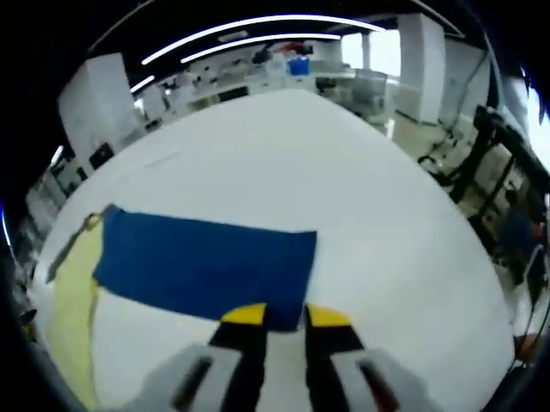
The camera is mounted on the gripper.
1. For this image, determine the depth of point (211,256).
Approx. 6.7in
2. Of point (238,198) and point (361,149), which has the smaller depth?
Point (238,198)
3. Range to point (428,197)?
Approx. 7.2in
